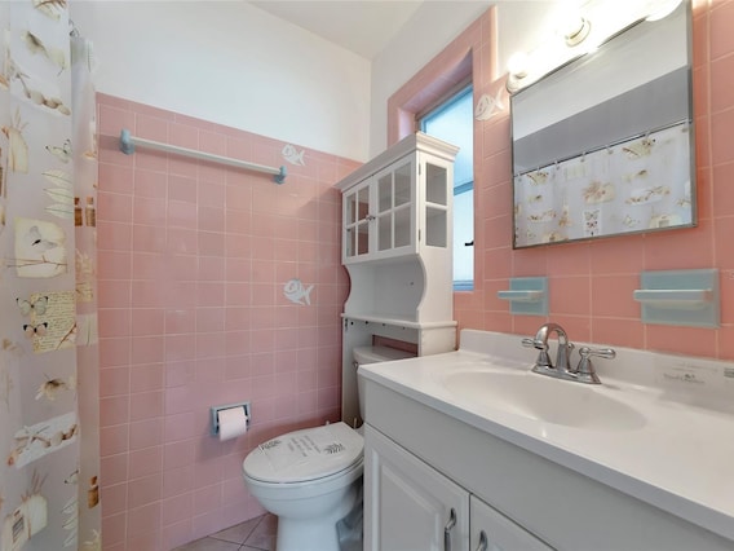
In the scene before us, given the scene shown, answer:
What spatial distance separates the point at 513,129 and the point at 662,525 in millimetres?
1066

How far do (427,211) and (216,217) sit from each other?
3.09 feet

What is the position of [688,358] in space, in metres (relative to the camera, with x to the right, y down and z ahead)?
(0.72, 0.19, 0.68)

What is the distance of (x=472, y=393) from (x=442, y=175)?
86cm

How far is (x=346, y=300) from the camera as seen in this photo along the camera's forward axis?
5.44ft

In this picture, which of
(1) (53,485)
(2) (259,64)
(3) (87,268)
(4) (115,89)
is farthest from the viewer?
(2) (259,64)

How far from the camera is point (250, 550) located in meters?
1.24

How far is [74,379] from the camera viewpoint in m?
0.84

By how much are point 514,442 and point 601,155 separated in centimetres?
79

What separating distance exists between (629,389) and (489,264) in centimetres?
55

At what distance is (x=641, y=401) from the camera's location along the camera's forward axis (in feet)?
2.19

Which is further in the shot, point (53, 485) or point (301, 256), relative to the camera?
point (301, 256)

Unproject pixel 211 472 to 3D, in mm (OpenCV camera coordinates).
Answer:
(-694, 876, 1321)

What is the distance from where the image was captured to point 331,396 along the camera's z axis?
1637 millimetres

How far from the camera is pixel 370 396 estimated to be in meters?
0.93

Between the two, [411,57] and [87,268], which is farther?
[411,57]

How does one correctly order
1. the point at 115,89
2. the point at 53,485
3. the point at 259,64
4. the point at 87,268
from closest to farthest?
the point at 53,485, the point at 87,268, the point at 115,89, the point at 259,64

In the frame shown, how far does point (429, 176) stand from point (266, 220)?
31.5 inches

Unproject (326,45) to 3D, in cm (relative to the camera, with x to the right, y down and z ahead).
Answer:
(-23, -129, 168)

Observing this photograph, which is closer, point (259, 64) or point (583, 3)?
point (583, 3)

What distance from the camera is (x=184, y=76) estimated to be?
1310 mm

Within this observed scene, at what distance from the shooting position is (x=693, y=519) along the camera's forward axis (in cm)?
34

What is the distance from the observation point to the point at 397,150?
4.06 feet
